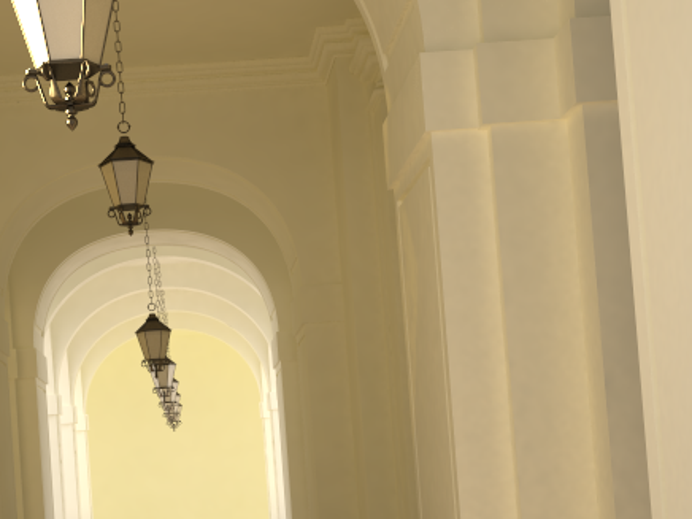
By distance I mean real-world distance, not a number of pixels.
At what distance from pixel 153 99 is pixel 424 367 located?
8.81 m

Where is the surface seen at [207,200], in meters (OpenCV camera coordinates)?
(-2.06, -0.85, 20.68)

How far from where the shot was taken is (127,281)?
2941cm

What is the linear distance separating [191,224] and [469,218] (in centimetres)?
1331

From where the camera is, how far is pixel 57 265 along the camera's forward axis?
20.3 metres

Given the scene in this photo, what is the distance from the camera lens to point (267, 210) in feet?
55.0

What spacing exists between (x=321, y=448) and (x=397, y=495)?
1.42 m

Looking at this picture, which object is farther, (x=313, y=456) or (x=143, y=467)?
(x=143, y=467)

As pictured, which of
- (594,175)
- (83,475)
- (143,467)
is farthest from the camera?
(143,467)

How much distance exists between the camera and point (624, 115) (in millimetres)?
4447

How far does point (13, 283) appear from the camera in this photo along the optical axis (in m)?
20.2

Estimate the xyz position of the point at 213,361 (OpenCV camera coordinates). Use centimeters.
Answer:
(-406, 311, 4241)

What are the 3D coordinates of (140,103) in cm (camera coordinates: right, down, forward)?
(-237, -177, 1620)

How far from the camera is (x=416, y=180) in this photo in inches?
329

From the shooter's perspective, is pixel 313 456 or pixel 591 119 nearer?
pixel 591 119

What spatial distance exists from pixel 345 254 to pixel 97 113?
3.32 metres

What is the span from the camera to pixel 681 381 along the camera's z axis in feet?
13.2

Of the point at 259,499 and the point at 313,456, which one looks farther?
the point at 259,499

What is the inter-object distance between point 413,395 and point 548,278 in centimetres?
152

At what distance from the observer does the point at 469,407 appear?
743cm

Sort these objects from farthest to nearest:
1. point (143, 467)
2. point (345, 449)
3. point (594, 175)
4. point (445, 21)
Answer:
point (143, 467) → point (345, 449) → point (445, 21) → point (594, 175)

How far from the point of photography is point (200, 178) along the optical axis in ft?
56.0

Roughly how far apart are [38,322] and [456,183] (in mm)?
14076
